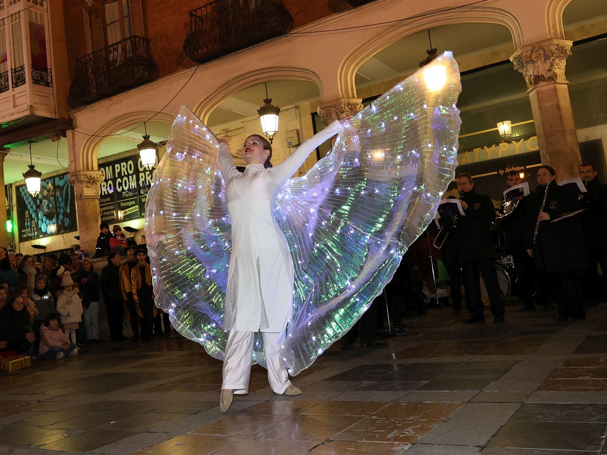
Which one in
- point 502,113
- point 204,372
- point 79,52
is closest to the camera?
point 204,372

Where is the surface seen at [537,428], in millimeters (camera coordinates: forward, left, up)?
(2902, -1151, -990)

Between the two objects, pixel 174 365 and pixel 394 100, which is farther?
pixel 174 365

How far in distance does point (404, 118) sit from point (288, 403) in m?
2.63

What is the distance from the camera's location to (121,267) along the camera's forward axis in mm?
12044

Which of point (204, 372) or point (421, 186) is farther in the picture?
point (204, 372)

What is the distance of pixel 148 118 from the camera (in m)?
16.7

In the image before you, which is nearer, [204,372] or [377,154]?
[377,154]

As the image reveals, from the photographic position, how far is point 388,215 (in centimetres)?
517

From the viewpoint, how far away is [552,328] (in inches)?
265

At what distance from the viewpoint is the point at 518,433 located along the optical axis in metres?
2.85

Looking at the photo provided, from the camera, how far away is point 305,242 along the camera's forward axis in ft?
16.9

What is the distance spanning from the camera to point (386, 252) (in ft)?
16.3

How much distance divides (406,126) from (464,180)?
10.5ft

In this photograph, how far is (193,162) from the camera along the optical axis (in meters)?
5.52

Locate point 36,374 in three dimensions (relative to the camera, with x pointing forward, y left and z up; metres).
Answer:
(8.34, 3.77, -2.07)

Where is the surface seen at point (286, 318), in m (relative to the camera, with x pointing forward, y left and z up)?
(4.46, 0.13, -0.69)

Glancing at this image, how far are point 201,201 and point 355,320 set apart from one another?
1.79 m

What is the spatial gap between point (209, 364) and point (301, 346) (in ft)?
8.51

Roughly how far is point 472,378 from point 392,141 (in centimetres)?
212

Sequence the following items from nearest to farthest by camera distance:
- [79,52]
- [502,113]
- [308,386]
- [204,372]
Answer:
[308,386], [204,372], [502,113], [79,52]

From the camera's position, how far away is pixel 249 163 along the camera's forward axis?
4697mm

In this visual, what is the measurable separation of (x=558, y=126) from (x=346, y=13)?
5.34 m
